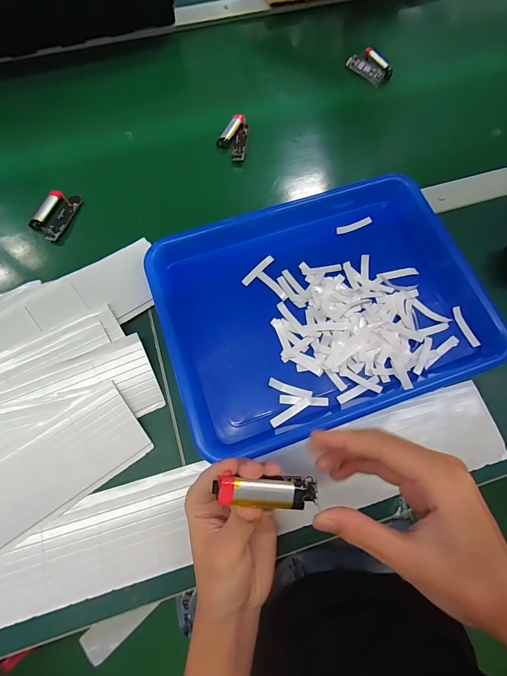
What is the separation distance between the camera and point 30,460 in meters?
0.303

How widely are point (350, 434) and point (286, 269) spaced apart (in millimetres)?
218

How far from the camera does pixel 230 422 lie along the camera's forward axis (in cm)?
33.4

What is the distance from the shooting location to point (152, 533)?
0.985ft

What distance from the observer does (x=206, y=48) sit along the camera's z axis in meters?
0.599

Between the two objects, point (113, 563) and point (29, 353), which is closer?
point (113, 563)

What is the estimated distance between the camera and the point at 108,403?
0.323m

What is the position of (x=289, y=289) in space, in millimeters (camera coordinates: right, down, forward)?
(41, -55, 377)

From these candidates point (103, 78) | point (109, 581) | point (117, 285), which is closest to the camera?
point (109, 581)

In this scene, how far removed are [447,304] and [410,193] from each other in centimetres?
13.6

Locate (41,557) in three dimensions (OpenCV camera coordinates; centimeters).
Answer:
(-18.6, 19.3, 29.4)

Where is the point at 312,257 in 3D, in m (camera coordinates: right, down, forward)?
(0.069, -0.094, 0.392)

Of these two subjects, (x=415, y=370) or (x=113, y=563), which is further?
(x=415, y=370)

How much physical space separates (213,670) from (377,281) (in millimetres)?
377

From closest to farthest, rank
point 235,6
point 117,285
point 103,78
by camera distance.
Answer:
1. point 117,285
2. point 235,6
3. point 103,78

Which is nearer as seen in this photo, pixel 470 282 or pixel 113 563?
pixel 113 563

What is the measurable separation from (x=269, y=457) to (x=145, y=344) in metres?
0.169

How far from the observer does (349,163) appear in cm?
75.9

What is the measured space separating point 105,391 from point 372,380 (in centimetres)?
26.6

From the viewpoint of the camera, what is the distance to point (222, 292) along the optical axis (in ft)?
1.231

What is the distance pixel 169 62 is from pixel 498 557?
795 millimetres

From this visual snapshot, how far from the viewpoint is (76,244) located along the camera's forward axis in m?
0.925

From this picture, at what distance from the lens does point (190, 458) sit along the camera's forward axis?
32.7 centimetres
